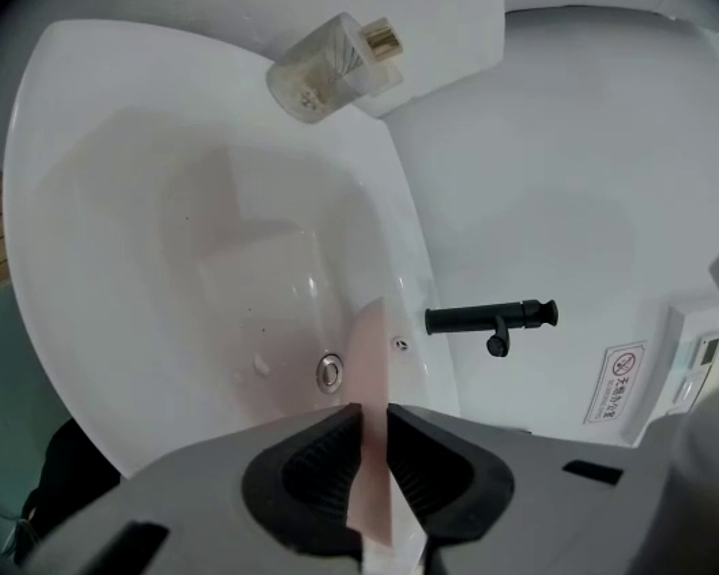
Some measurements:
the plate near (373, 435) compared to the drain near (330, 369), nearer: The plate
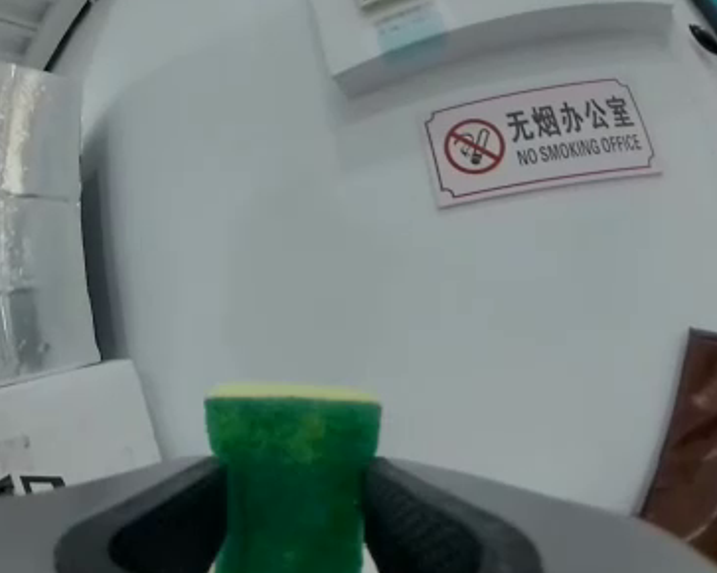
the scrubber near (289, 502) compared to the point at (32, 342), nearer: The scrubber near (289, 502)
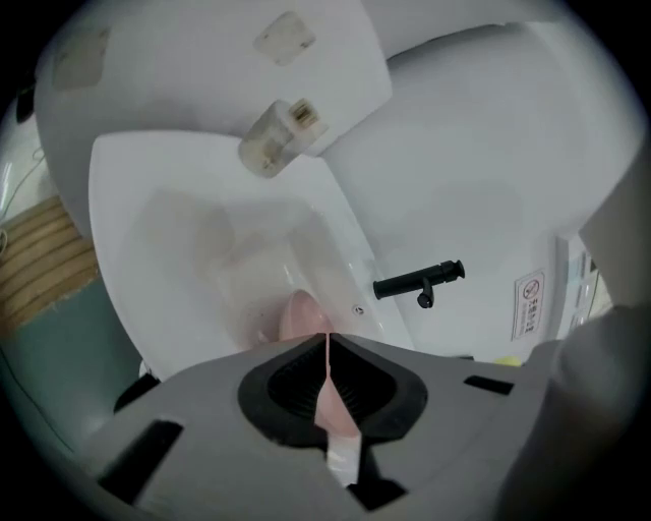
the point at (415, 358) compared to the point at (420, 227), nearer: The point at (415, 358)
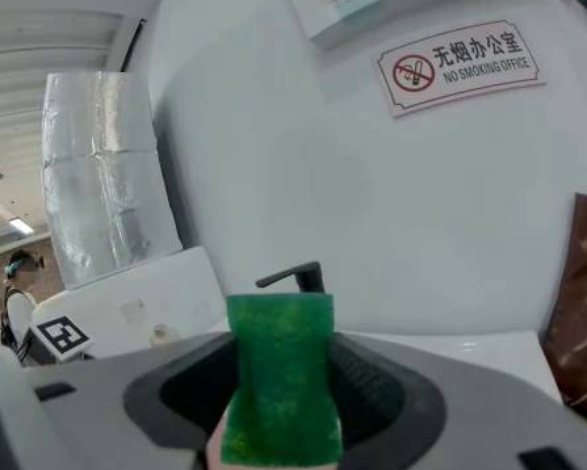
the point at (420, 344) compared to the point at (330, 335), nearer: The point at (330, 335)
